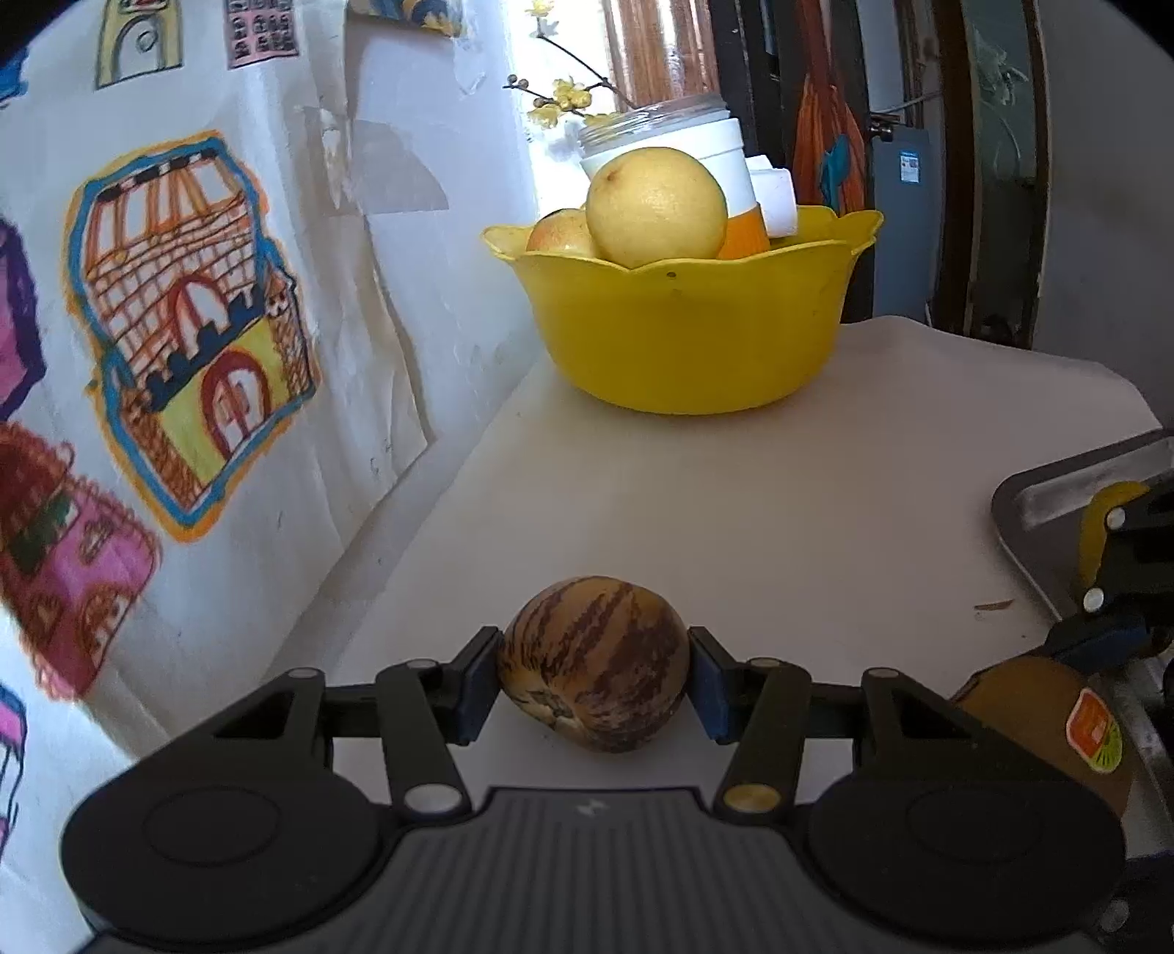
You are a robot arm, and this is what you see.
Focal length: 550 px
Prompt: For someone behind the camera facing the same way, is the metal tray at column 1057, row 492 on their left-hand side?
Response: No.

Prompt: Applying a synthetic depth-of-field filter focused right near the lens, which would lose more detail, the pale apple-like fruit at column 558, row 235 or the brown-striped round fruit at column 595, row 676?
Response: The pale apple-like fruit.

